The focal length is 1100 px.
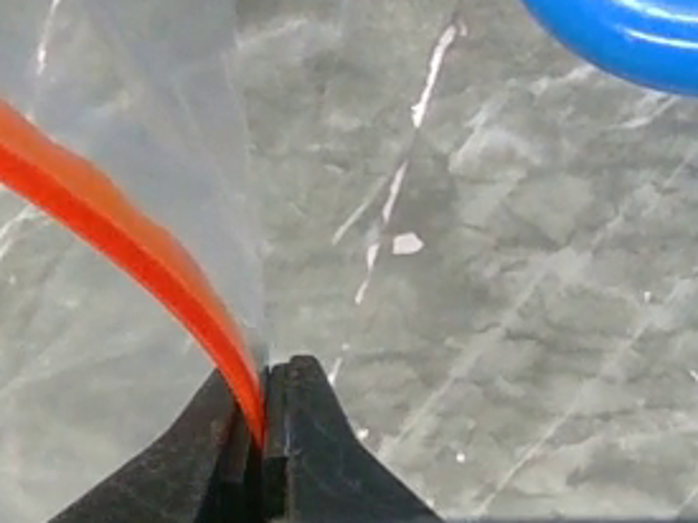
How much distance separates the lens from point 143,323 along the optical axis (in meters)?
0.34

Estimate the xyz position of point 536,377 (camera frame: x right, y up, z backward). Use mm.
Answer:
(48, -30, -287)

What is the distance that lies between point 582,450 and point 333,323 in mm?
78

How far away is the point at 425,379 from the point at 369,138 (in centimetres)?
7.2

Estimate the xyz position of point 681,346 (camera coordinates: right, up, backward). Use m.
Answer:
(0.081, -0.021, -0.273)

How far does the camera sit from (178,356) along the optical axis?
0.34 metres

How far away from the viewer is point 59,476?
13.61 inches

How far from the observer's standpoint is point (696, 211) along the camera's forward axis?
10.91 inches

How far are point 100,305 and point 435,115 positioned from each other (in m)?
0.12

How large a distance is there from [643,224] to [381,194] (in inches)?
2.90

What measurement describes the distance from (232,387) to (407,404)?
178mm

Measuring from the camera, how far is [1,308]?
36.8 centimetres

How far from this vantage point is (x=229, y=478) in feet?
0.32

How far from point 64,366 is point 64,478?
35mm

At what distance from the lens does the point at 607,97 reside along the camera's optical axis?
29.1 centimetres

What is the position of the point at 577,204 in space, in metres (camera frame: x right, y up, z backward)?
(0.059, 0.015, -0.290)

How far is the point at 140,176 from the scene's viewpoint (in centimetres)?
35.1

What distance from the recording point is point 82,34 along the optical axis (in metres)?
0.37
